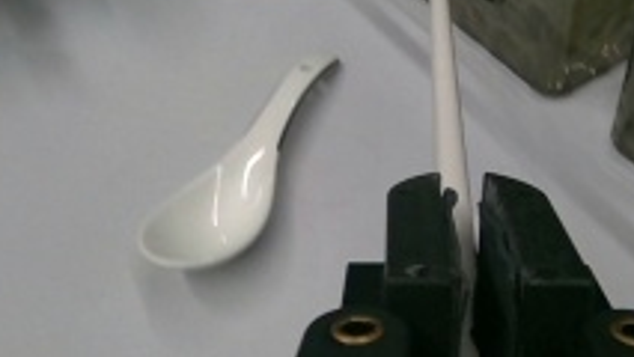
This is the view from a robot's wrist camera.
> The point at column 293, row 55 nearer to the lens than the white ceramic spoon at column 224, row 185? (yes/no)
no
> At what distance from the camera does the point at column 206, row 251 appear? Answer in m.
0.25 metres
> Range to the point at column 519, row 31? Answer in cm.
27 centimetres
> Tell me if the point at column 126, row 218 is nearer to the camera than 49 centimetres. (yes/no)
yes
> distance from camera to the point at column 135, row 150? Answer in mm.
298 millimetres
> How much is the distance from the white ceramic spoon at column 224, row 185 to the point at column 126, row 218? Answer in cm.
4 centimetres
